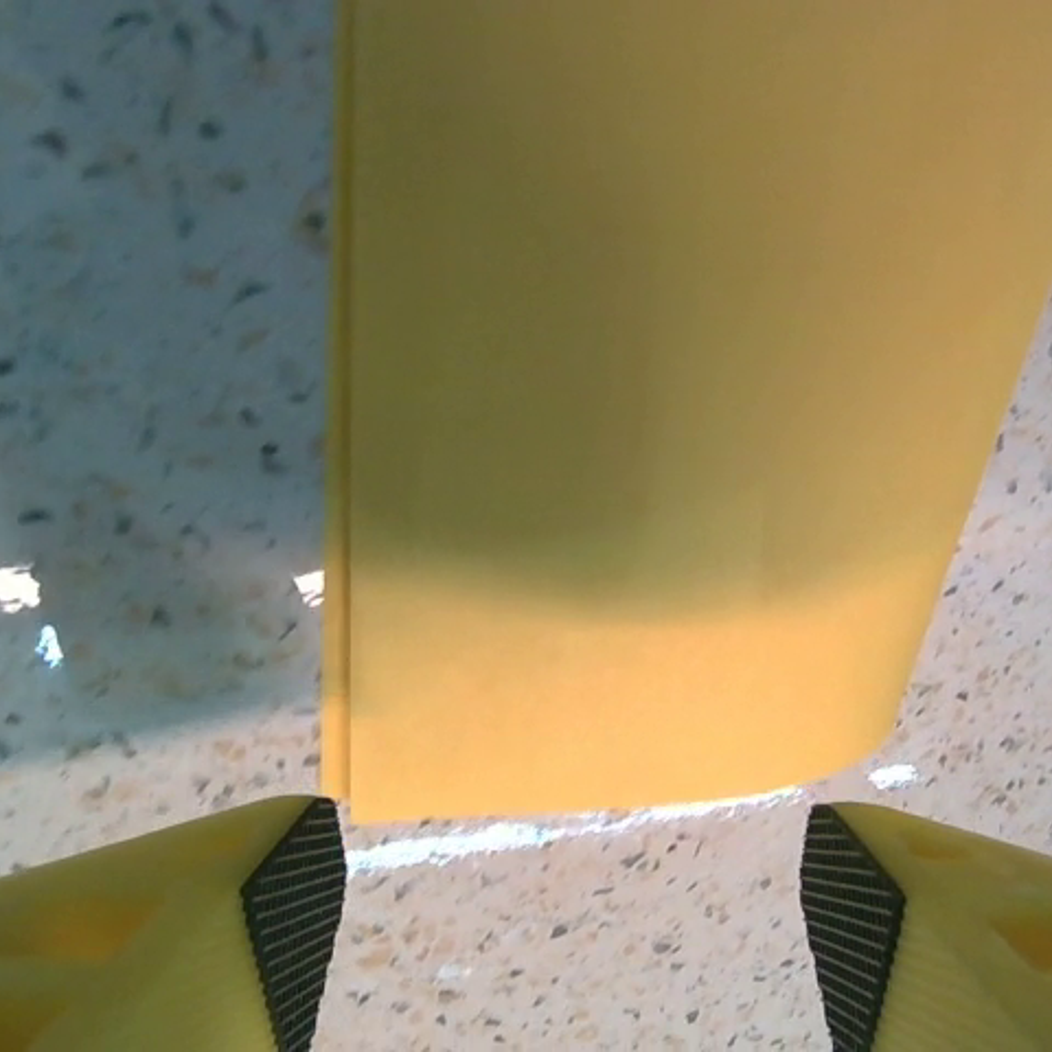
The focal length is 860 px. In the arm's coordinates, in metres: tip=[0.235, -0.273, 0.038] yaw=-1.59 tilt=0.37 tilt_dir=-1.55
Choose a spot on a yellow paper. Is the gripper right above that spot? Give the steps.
Yellow paper: at (695, 268)
Spot straight below the gripper: (498, 689)
Offset right in the picture ≈ 0.026 m
Offset up in the picture ≈ 0.055 m
Picture right, in the arm's axes = (cos(yaw), sin(yaw)) = (cos(-1.59), sin(-1.59)) = (-0.019, -1.000)
Picture up, in the arm's axes = (-sin(yaw), cos(yaw)) = (1.000, -0.019)
Move = offset right · picture right + offset up · picture up = 0.026 · (-0.019, -1.000) + 0.055 · (1.000, -0.019) = (0.055, -0.027) m
New position = tip + move = (0.235, -0.273) + (0.055, -0.027) = (0.290, -0.300) m
Distance to move = √(0.055² + (-0.027)²) = 0.061 m
Lined up (within 0.02 m)? 0.061 ≥ 0.02, so no
